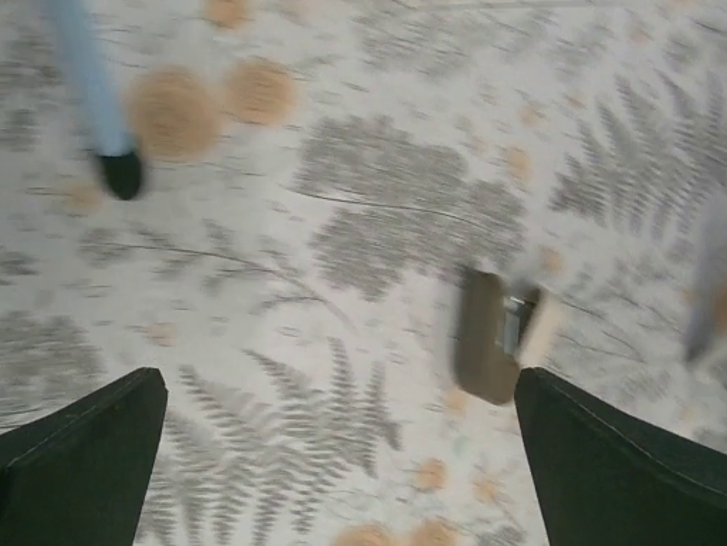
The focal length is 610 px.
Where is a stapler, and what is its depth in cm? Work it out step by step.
Pixel: (510, 319)
Edges: (484, 399), (514, 292)
Apparent size = √((514 - 484)² + (399 - 292)²) = 111 px
Actual size ≈ 5.9 cm
Depth = focal length × actual size / apparent size = 610 × 5.9 / 111 = 32.4 cm
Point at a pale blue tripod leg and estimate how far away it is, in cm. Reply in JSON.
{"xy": [121, 162], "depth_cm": 23.7}
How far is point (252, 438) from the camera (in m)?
0.292
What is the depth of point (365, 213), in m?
0.301
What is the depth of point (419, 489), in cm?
32.8
